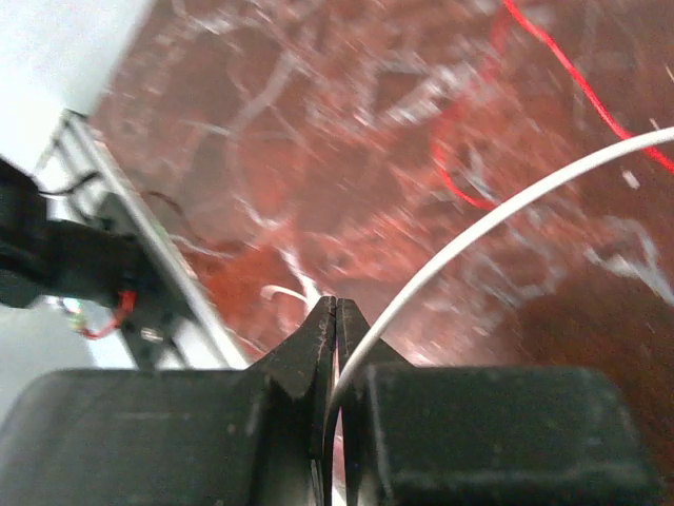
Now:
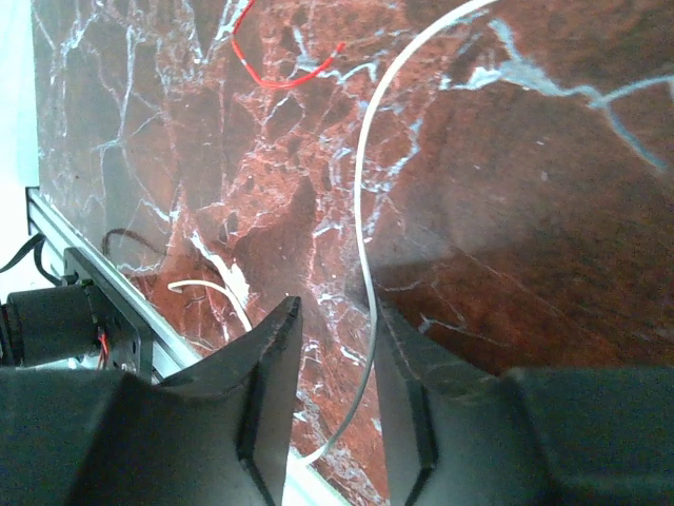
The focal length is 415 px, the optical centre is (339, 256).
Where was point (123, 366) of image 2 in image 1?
[144, 330]
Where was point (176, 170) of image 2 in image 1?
[293, 190]
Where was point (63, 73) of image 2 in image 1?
[185, 44]
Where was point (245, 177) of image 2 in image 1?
[374, 232]
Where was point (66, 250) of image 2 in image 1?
[105, 193]
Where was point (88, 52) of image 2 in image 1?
[230, 45]
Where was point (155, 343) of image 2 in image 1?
[188, 321]
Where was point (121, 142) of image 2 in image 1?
[231, 135]
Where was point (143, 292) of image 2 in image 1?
[196, 272]
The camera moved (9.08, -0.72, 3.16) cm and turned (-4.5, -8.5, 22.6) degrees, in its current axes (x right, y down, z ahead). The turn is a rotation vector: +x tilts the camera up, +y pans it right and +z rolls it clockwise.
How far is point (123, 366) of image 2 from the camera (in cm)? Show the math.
Match in image 1: (144, 330)
Lens distortion: small
Corrected for the turn = (144, 330) rotated by (4.5, 8.5, -22.6) degrees = (249, 348)
Parallax in x = 249 - 123 = 126 px
Pixels from centre = 249 - 339 = -90 px
Depth = (focal length * move right - pixels from centre * move ahead) / parallax = (415 * 9.08 - (-90) * 3.16) / 126 = (3768.2 - (-284.4)) / 126 = 4052.6 / 126 = 32.2 cm
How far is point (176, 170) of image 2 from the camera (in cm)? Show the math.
Match in image 1: (293, 190)
Lens distortion: small
Corrected for the turn = (293, 190) rotated by (4.5, 8.5, -22.6) degrees = (325, 169)
Parallax in x = 325 - 176 = 149 px
Pixels from centre = 325 - 339 = -14 px
Depth = (focal length * move right - pixels from centre * move ahead) / parallax = (415 * 9.08 - (-14) * 3.16) / 149 = (3768.2 - (-44.24)) / 149 = 3812.44 / 149 = 25.6 cm
